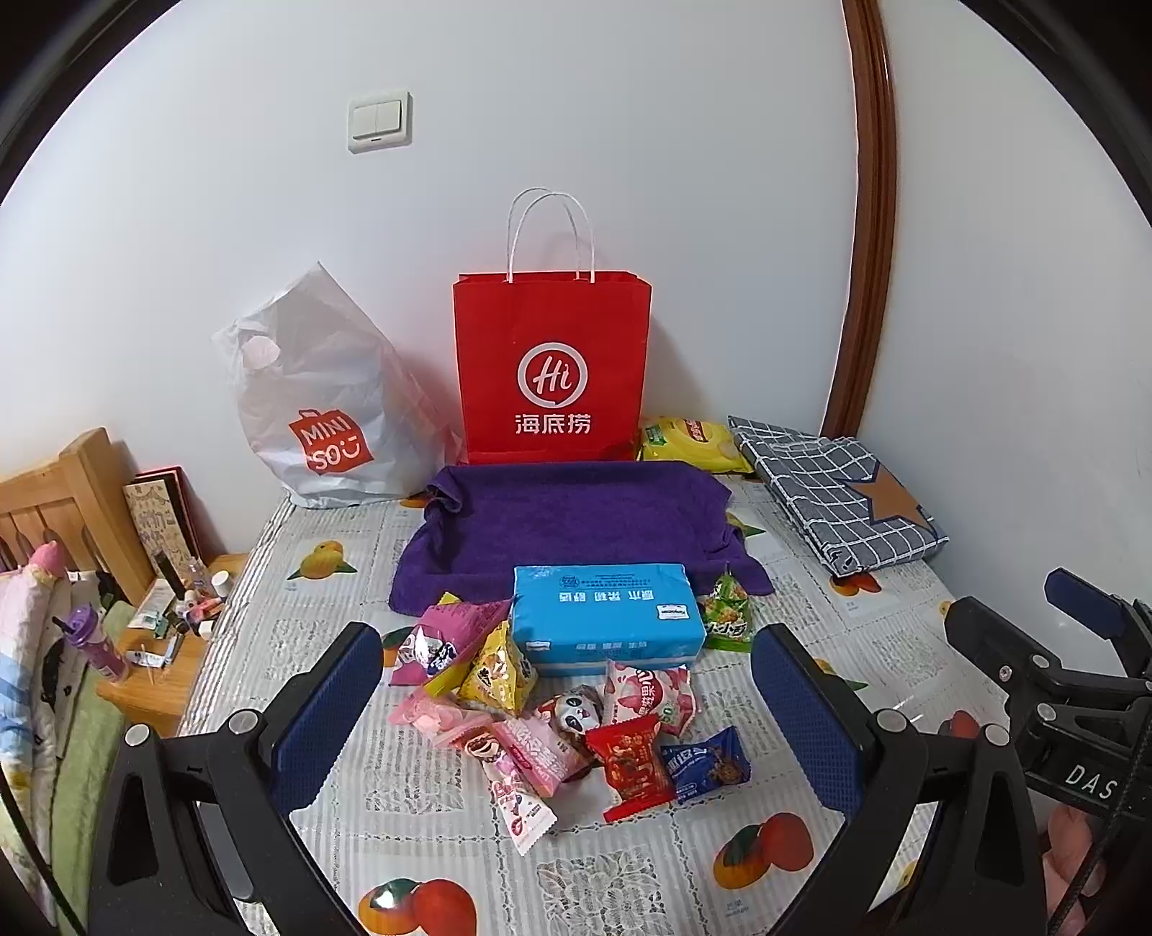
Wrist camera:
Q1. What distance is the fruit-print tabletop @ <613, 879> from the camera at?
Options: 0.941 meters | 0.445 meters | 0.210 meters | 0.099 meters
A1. 0.210 meters

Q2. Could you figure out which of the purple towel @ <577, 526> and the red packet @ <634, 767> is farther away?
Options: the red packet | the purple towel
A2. the purple towel

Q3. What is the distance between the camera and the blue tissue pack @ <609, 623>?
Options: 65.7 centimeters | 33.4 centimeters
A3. 33.4 centimeters

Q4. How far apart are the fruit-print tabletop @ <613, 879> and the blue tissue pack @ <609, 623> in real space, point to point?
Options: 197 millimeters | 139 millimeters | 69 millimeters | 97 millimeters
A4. 197 millimeters

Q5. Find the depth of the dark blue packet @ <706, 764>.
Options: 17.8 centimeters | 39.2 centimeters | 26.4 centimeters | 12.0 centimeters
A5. 26.4 centimeters

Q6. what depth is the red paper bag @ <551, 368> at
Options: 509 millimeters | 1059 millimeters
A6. 509 millimeters

